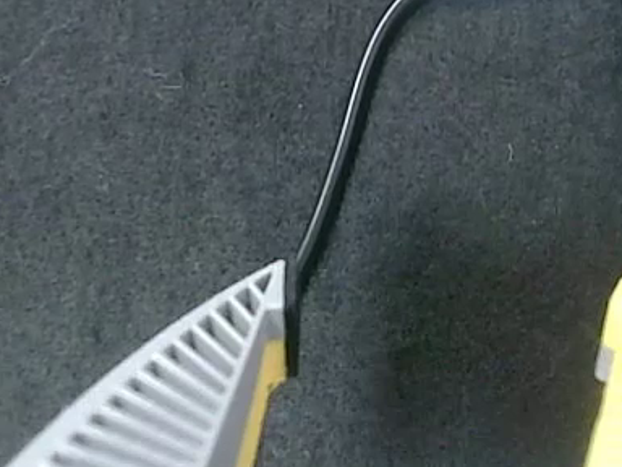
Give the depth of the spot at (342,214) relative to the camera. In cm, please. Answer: 15.9
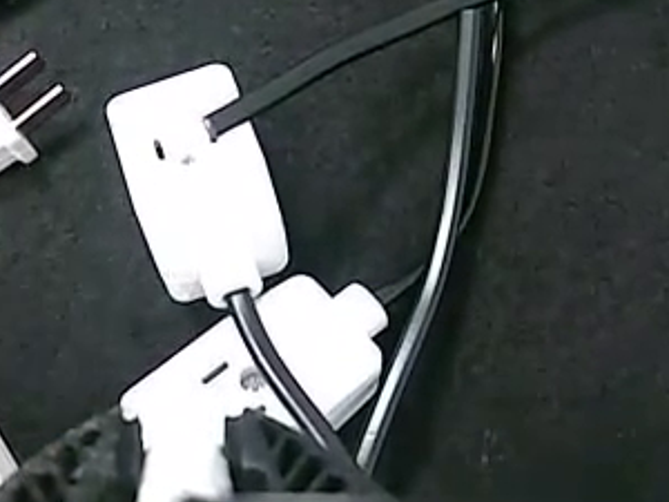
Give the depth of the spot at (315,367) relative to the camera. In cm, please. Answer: 20.2
